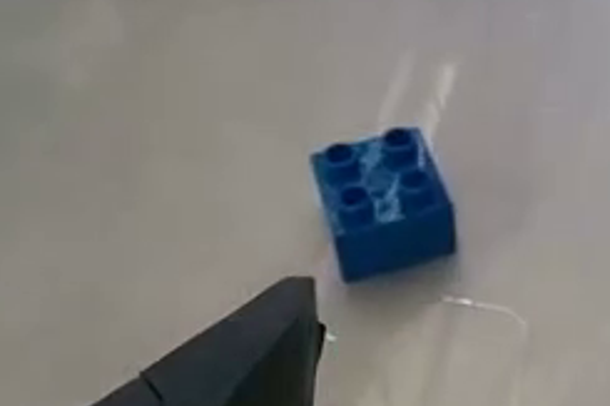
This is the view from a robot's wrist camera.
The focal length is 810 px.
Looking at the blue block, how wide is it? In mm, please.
31 millimetres or so.

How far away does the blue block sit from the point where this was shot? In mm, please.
205 millimetres.

